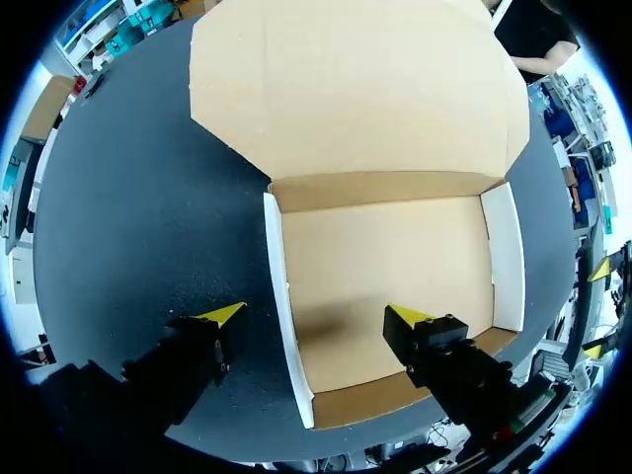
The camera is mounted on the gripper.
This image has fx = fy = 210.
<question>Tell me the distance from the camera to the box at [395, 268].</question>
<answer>That's 13.7 centimeters.</answer>
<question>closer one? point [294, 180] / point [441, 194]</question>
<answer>Point [294, 180] sits closer.</answer>
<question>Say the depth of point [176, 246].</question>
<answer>Maybe 12.8 centimeters.</answer>
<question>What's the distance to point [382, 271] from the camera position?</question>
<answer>Approximately 13.6 centimeters.</answer>
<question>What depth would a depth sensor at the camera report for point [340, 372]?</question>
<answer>Looks like 12.3 centimeters.</answer>
